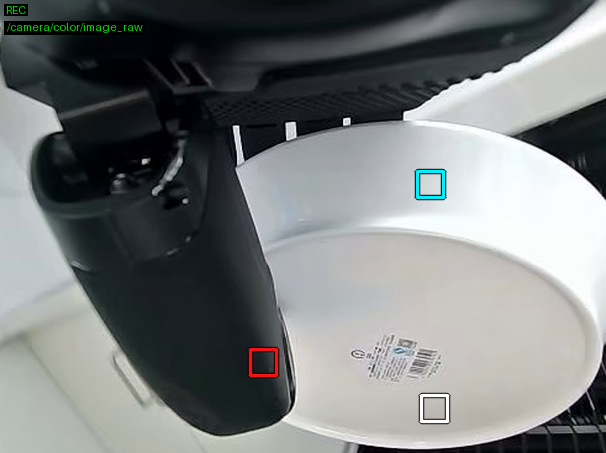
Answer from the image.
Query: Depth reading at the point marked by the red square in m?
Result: Somewhere near 0.093m.
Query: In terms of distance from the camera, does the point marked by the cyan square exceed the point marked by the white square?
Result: nope
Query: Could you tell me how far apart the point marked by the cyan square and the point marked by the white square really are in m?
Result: My estimate is 0.124m.
